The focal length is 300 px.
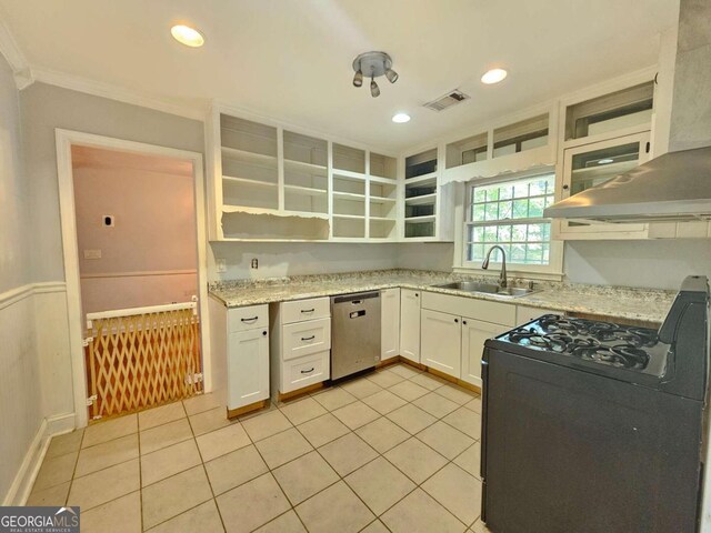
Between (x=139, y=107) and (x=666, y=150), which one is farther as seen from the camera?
(x=139, y=107)

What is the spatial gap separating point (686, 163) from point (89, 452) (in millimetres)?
3371

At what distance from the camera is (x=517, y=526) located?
125cm

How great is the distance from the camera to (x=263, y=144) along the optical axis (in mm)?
2850

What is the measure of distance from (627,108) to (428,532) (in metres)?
2.96

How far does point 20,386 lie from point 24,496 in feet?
1.82

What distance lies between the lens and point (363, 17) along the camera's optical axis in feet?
4.73

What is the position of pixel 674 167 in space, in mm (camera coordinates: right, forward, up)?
(1165, 1081, 363)

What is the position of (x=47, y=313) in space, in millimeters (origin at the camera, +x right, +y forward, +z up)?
(-2078, 1998, -318)

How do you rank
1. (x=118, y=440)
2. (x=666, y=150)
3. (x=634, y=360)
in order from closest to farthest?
(x=634, y=360), (x=666, y=150), (x=118, y=440)

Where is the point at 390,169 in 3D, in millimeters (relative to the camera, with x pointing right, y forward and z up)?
(441, 3734, 1224)

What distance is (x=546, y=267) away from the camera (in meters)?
2.61

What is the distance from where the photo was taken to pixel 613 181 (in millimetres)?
1180

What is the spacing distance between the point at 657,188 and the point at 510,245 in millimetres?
2045

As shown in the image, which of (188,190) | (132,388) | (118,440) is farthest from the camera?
(188,190)

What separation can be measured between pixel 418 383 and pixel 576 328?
1.59 metres

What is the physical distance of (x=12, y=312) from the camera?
5.24 feet

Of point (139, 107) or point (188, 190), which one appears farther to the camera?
point (188, 190)

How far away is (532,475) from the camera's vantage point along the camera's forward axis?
119 cm

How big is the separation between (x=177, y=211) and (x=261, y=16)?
4.18 metres

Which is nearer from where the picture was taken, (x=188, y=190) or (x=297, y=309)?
(x=297, y=309)

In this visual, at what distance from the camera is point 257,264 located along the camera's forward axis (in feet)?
9.52

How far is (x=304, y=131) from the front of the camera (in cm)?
282
